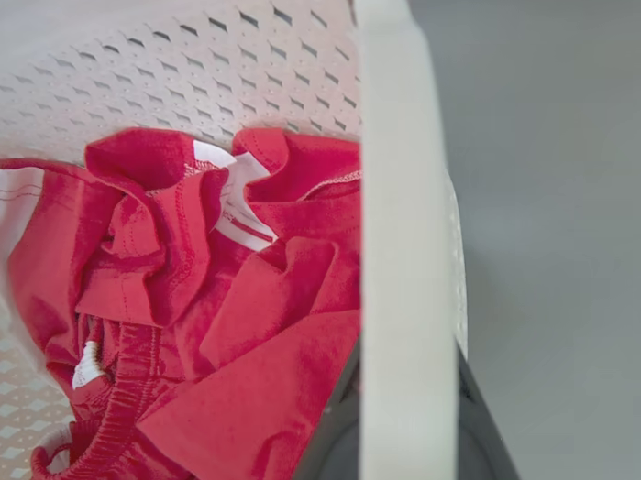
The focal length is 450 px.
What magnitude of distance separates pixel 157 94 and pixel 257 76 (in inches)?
1.82

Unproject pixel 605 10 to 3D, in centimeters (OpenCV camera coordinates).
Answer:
(10.5, -8.6, 16.0)

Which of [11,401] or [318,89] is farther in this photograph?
[11,401]

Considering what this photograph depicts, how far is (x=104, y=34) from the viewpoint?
0.164 m

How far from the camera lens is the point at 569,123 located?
0.161 m

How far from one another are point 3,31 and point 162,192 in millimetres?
70

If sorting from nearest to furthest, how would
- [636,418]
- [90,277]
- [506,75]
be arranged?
[636,418]
[506,75]
[90,277]

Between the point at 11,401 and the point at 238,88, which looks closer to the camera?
the point at 238,88

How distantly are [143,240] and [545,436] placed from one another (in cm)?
18.4

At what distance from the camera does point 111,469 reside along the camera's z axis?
0.213m

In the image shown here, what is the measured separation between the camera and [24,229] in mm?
249

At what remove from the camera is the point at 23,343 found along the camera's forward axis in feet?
0.838

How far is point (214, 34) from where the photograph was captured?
151 mm

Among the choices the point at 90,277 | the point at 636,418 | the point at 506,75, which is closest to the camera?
the point at 636,418

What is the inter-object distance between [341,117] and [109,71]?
8.4 cm

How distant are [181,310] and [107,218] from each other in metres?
0.057

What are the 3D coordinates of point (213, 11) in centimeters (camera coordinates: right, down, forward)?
(-3.0, -6.5, 14.3)

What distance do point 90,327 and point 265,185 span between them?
117 millimetres

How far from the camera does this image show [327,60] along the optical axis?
144mm

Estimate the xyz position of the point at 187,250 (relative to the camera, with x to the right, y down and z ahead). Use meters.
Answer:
(-0.055, 0.005, 0.204)

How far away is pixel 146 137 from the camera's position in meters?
0.208

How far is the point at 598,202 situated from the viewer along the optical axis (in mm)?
152

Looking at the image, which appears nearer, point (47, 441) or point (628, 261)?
point (628, 261)
